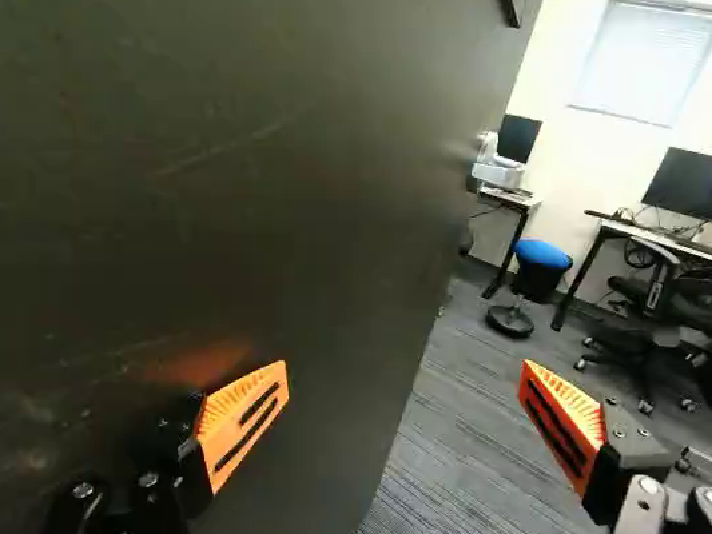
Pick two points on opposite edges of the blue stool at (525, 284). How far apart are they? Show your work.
Actual span ≈ 62.2 cm
Endpoints: (498, 330), (549, 245)
Span in pixels = √((549 − 498)² + (330 − 245)²) = 99 px
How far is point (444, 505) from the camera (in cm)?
103.2
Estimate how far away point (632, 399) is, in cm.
176.8
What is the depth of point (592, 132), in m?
2.305
